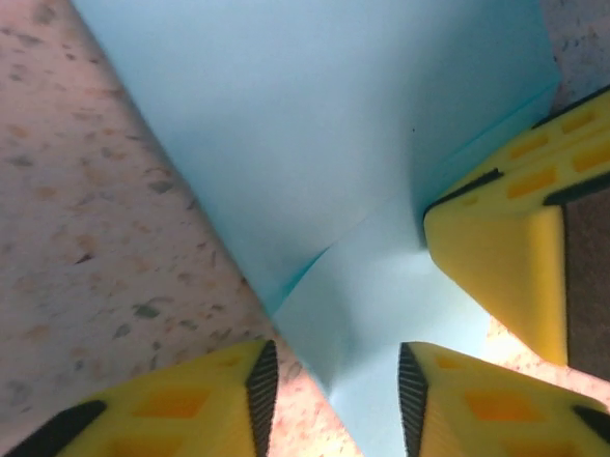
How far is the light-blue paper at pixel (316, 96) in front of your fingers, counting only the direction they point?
1.0in

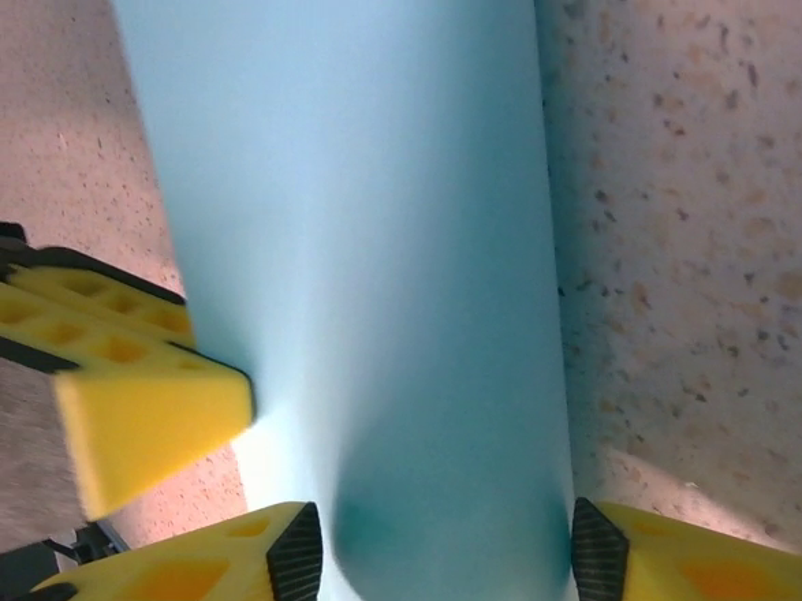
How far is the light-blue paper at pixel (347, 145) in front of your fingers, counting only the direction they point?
0.9in

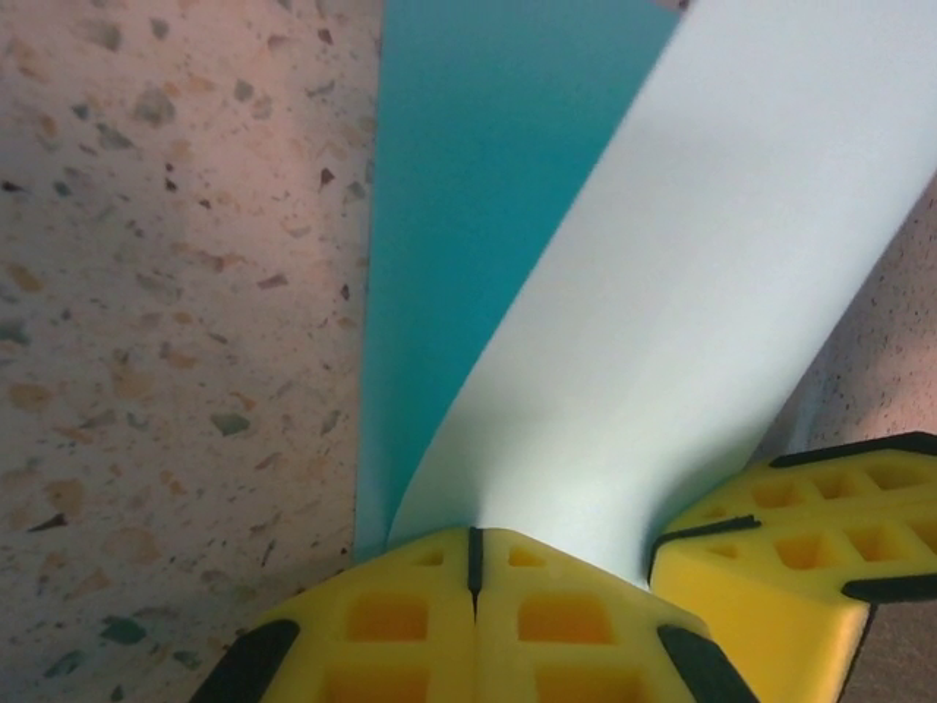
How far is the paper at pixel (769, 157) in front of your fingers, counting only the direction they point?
2.4in

